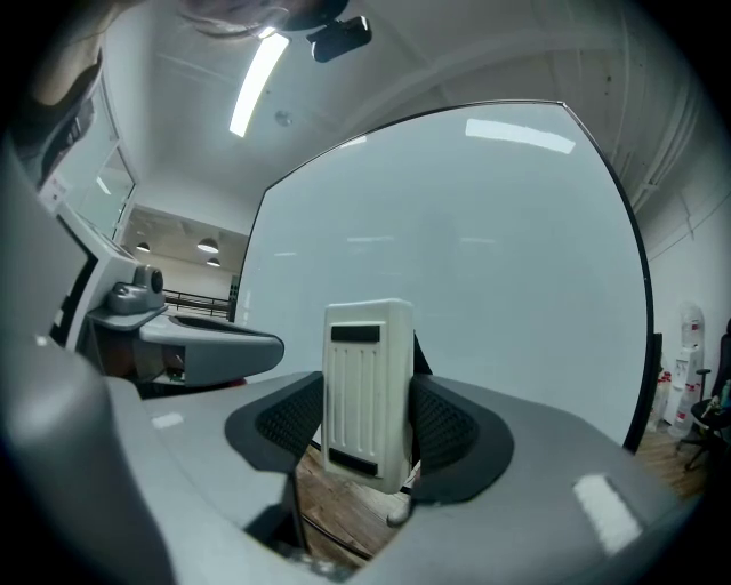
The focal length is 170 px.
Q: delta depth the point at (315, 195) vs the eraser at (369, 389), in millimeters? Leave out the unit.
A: 444
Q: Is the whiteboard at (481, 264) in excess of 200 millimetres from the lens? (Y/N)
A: Y
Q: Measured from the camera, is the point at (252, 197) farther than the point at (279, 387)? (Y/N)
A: Y
